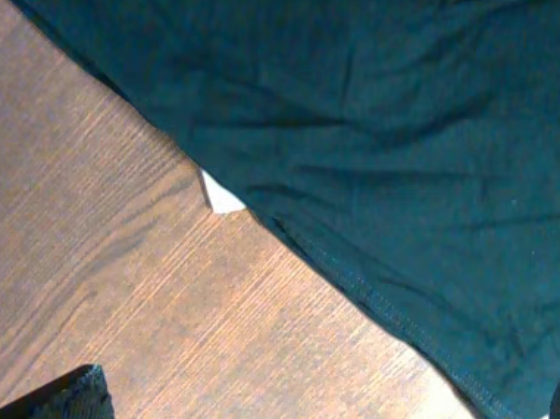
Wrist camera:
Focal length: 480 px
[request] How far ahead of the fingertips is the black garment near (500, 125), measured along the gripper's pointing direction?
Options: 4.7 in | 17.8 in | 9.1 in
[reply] 9.1 in
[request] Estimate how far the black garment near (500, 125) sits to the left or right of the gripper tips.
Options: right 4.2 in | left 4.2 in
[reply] right 4.2 in
